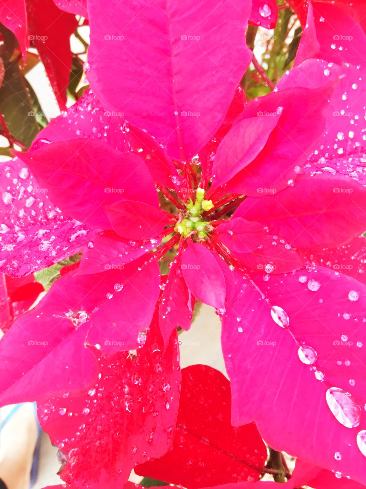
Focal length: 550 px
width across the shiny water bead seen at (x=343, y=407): 0.7 centimetres
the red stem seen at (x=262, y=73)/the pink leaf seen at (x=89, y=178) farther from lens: The red stem
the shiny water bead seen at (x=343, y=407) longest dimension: 1.2 centimetres
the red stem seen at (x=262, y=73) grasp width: 0.2 centimetres
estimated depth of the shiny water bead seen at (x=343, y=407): 14.7 centimetres
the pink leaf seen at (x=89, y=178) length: 3.7 centimetres
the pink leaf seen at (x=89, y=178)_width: 2.1 centimetres
